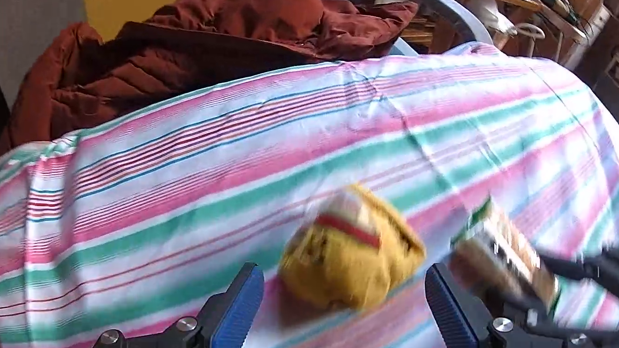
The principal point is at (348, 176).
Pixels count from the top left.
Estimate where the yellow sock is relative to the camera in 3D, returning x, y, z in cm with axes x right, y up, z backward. (0.3, -3.4, -12.7)
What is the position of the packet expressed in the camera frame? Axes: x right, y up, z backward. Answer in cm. (11.1, -4.6, -17.3)
